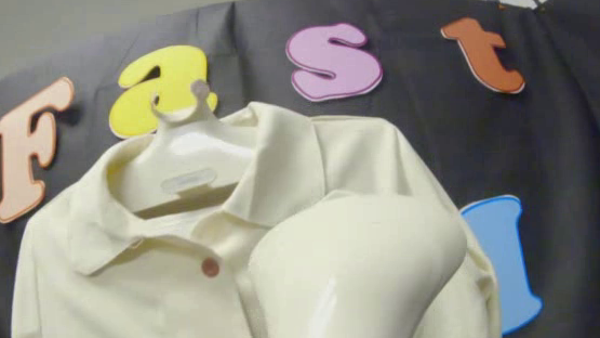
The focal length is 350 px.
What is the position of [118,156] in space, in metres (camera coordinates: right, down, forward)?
(-0.156, -0.020, 0.280)

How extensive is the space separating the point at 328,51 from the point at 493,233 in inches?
20.28

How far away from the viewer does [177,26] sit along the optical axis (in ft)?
2.41

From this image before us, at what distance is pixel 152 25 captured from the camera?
742mm

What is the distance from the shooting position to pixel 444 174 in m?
0.61

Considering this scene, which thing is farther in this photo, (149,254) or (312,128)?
(312,128)

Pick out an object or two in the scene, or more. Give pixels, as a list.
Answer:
- cream garment steamer [346, 296]
- pale hanger [184, 155]
- cream shirt [130, 329]

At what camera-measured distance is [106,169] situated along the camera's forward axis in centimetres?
26.5

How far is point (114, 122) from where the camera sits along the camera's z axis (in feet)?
2.03

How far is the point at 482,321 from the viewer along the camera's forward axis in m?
0.23

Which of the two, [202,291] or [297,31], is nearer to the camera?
[202,291]

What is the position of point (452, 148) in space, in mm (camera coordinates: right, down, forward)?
(283, -54, 629)

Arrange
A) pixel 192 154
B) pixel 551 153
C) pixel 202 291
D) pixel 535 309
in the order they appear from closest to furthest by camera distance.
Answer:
pixel 202 291, pixel 192 154, pixel 535 309, pixel 551 153

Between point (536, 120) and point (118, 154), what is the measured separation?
0.79 meters

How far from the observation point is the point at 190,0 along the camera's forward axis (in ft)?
5.07

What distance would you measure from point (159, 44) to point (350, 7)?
438 millimetres

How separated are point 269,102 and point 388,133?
0.35 m

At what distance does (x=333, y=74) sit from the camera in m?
0.67
